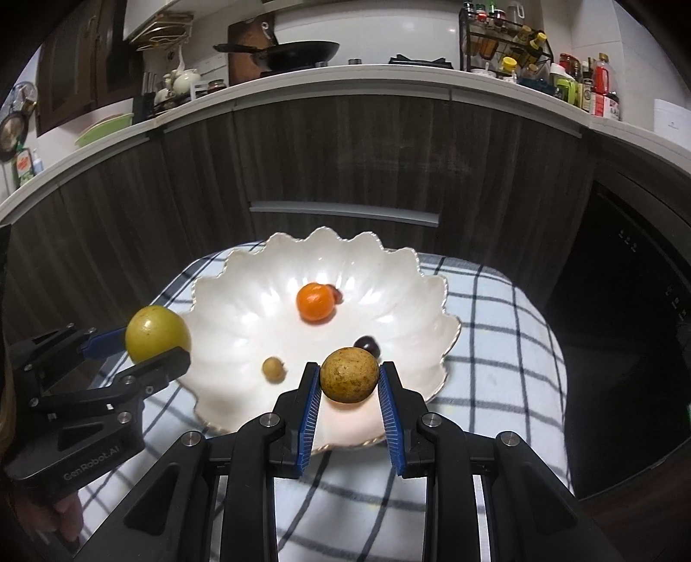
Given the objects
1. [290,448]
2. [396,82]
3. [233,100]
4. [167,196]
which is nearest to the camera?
[290,448]

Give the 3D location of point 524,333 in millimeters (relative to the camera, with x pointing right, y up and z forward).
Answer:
(221, -44, 279)

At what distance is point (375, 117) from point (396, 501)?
0.699m

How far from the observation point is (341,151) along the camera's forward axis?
611 millimetres

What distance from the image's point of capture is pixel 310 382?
104 mm

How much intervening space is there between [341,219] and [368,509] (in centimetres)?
70.6

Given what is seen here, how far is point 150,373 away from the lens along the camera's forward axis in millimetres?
109

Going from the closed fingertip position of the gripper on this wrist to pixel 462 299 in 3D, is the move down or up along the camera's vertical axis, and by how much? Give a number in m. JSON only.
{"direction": "up", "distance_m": 0.036}

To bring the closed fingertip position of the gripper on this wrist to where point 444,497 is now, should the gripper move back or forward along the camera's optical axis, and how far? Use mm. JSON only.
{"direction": "back", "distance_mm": 81}

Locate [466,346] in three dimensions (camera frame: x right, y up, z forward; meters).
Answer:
(0.135, -0.055, 0.281)

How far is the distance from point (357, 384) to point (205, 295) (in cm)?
24.8

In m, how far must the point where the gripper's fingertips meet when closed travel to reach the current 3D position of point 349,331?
0.171

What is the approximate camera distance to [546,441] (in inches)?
6.87

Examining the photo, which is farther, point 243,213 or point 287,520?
point 243,213

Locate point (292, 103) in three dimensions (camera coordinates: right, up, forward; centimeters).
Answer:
(-14.5, 50.5, 54.5)

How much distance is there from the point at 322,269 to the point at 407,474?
1.011 ft

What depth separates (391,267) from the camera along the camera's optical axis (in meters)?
0.323

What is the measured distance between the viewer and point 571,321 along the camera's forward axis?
0.524m

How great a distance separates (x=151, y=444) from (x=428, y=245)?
29.62 inches

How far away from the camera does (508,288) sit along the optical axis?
0.346m

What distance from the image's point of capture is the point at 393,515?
0.156 metres

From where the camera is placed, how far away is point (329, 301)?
0.990ft

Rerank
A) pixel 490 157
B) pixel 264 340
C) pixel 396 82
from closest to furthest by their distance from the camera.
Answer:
pixel 264 340 < pixel 396 82 < pixel 490 157

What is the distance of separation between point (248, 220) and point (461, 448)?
0.908 m

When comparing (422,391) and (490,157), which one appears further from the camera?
(490,157)

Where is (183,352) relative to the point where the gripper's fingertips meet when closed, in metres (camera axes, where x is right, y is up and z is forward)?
(-0.100, 0.004, 0.005)

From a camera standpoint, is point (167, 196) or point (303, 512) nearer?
point (303, 512)
